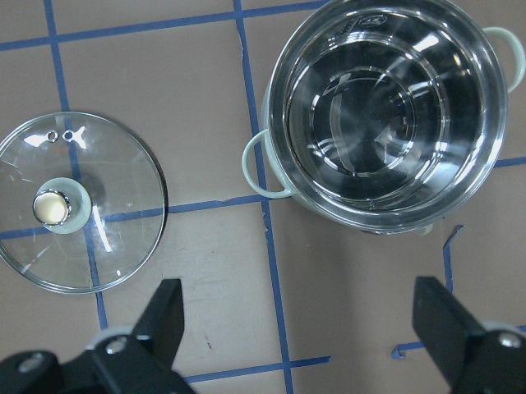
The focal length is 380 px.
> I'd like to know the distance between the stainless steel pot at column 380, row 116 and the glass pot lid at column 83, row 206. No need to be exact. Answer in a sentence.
The 3D distance between the stainless steel pot at column 380, row 116 and the glass pot lid at column 83, row 206 comes to 38 cm.
